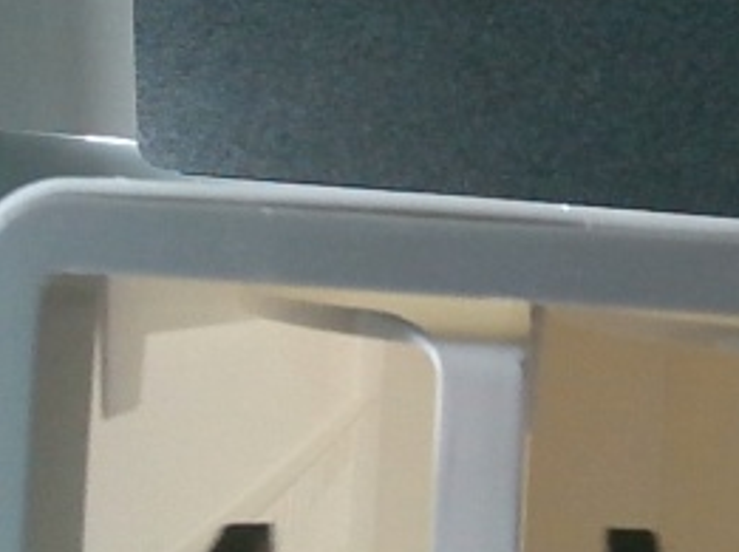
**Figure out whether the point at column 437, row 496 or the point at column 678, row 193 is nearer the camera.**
the point at column 437, row 496

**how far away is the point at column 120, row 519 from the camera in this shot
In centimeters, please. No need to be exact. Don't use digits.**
eighteen centimetres

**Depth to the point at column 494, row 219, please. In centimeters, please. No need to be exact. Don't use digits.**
fourteen centimetres

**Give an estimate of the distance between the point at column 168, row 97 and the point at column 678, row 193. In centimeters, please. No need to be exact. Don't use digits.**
one hundred twenty-six centimetres

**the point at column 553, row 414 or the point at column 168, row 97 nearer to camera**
the point at column 553, row 414

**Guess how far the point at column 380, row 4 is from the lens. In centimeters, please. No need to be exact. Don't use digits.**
two hundred fifty-four centimetres

